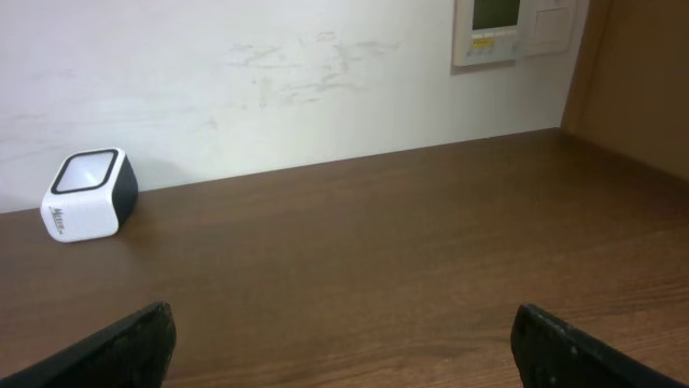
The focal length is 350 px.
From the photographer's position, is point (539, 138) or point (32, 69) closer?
point (32, 69)

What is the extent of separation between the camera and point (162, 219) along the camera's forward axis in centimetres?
51.1

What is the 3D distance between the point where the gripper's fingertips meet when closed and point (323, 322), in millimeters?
235

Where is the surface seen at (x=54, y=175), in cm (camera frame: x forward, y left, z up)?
(56.9, 47.3, 2.9)

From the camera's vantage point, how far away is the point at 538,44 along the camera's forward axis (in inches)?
24.17

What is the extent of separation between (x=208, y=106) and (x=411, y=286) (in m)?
0.43

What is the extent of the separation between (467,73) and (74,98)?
63.9 centimetres

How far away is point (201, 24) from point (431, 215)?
16.78 inches

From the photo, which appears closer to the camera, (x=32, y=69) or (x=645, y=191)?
(x=645, y=191)

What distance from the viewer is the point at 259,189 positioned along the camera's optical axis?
0.57 meters

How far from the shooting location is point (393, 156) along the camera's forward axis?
25.22 inches

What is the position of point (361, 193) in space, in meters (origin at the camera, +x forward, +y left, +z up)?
(0.528, -0.030, -0.001)

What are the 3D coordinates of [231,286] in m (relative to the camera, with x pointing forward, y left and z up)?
(0.370, 0.116, -0.099)

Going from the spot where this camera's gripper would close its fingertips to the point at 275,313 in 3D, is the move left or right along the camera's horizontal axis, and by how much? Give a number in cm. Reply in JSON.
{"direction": "left", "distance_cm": 6.3}

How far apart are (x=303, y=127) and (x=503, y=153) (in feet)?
1.16

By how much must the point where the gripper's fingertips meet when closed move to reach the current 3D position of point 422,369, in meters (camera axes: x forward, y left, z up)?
(0.171, -0.062, -0.100)

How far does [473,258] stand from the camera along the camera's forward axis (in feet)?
1.23

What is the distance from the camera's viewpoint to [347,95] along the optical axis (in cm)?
59.7

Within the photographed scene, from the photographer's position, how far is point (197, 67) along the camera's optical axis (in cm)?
53.3

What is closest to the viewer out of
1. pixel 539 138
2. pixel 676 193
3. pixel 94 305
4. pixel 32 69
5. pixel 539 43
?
pixel 94 305

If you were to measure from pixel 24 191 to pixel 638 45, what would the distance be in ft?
3.34

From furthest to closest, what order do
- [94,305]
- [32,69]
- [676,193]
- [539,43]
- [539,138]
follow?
1. [539,138]
2. [539,43]
3. [32,69]
4. [676,193]
5. [94,305]

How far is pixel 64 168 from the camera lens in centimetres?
49.6

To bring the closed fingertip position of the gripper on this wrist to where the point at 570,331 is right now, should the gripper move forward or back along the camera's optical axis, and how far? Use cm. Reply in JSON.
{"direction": "back", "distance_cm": 2.0}

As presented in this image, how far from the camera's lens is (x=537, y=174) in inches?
20.91

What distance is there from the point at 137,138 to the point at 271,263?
349 mm

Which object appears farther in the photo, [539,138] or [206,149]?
[539,138]
